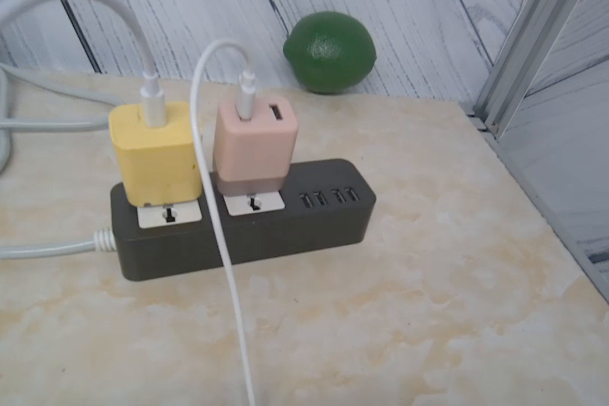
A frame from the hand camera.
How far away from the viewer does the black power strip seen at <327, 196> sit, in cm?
Roughly 21.9 cm.
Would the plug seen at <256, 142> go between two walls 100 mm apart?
Yes.
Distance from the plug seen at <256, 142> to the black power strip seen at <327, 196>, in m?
Roughly 0.055 m.
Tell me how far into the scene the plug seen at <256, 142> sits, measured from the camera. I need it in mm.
Roughly 188 mm.
